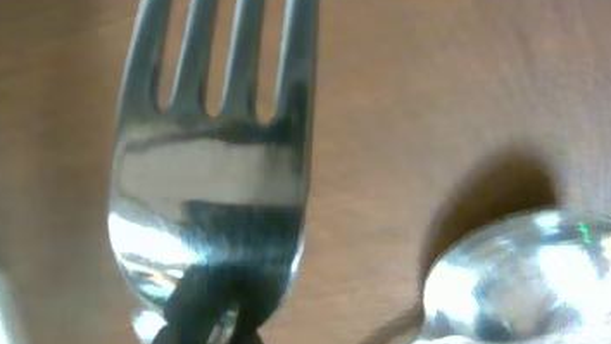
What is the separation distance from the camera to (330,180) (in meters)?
0.201

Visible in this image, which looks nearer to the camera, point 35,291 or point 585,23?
point 585,23

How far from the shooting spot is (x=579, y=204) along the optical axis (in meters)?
0.200

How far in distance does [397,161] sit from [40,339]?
0.161 m

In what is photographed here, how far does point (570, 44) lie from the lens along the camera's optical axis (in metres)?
0.189

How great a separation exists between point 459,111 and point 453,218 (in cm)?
3.7

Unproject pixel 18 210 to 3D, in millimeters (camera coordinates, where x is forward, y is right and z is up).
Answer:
(210, -115, -16)

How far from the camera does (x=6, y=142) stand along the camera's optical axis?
0.203m

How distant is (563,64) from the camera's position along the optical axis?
0.624ft

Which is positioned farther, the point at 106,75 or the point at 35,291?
the point at 35,291

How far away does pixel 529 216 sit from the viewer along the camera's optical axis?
0.201 m

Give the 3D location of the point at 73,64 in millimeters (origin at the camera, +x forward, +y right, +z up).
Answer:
(196, -86, 40)

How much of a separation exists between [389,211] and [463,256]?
0.094 ft

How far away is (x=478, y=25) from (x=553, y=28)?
2.2cm

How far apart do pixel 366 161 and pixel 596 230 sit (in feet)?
0.249

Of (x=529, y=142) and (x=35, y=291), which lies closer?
(x=529, y=142)

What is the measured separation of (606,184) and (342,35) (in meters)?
0.096

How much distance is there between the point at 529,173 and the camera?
198mm

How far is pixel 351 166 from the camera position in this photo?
20.0 centimetres

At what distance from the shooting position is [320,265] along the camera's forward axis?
208mm

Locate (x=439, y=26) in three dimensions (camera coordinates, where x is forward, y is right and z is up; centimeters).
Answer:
(18.9, 4.2, 4.7)
